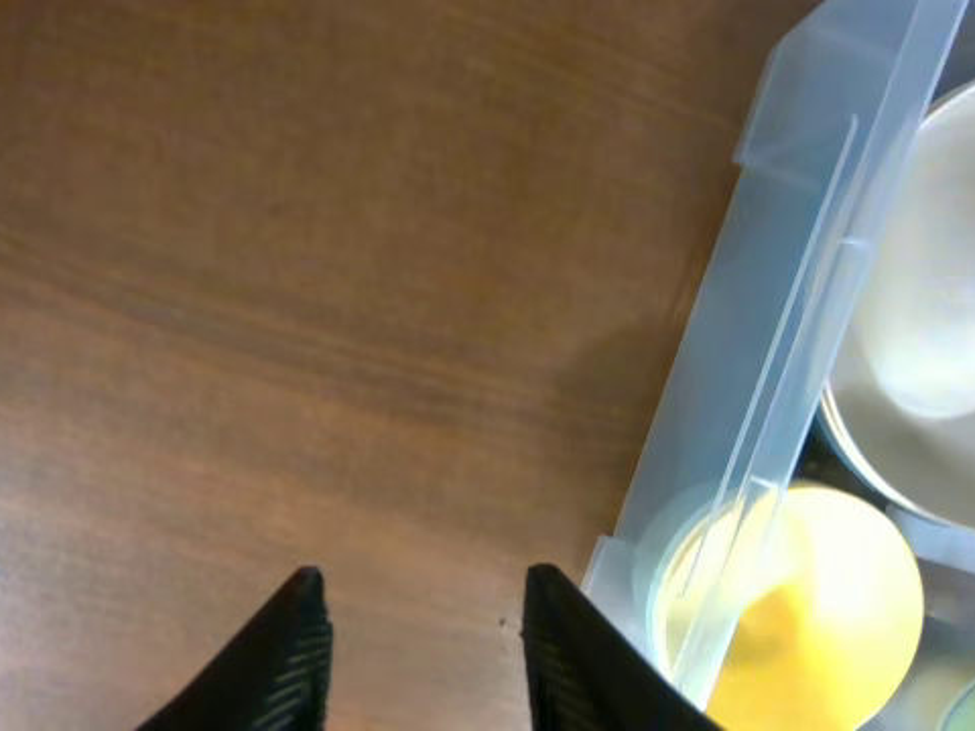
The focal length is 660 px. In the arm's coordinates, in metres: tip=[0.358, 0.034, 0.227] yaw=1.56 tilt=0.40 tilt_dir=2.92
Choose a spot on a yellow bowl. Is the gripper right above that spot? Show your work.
Yellow bowl: at (829, 626)
Going straight down, the gripper lands at: (389, 403)
Error right in the image: about 0.207 m
Error up in the image: about -0.102 m
Image right, in the arm's axes = (cos(yaw), sin(yaw)) = (cos(1.56), sin(1.56)) = (0.011, 1.000)
Image up, in the arm's axes = (-sin(yaw), cos(yaw)) = (-1.000, 0.011)
Move = error right * image right + error up * image up = 0.207 * (0.011, 1.000) + (-0.102) * (-1.000, 0.011) = (0.104, 0.206) m
Target = tip + move = (0.358, 0.034) + (0.104, 0.206) = (0.462, 0.240) m
Distance to move = sqrt(0.104^2 + 0.206^2) = 0.231 m
Lined up (within 0.02 m)? 0.231 >= 0.02, so no
